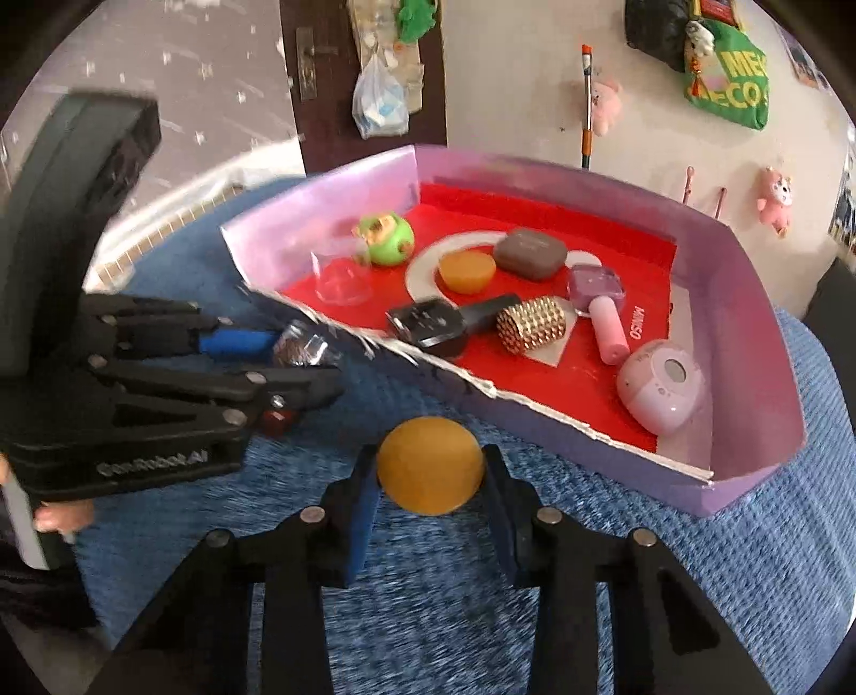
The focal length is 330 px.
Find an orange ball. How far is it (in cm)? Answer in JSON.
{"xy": [429, 459], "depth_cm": 10.6}
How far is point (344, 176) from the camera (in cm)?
23.4
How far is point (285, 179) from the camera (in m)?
0.505
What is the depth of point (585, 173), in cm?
21.2
